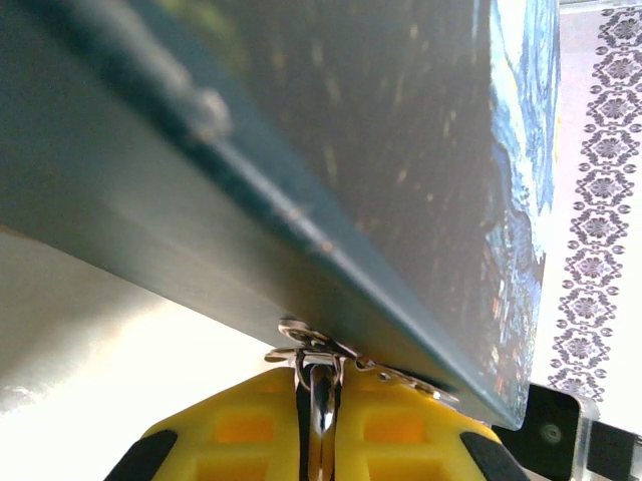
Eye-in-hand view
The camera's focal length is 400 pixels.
- Any idea how far point column 192, row 315 is from the silvery shackle seen at column 319, row 386? Answer in centimetres.
- 7.0 centimetres
- What distance is the silvery shackle seen at column 319, row 386 from the camera at? Answer in centimetres.
- 7.1 centimetres
- From the camera, how far is point column 192, row 315? Answer in centimetres.
- 12.8 centimetres
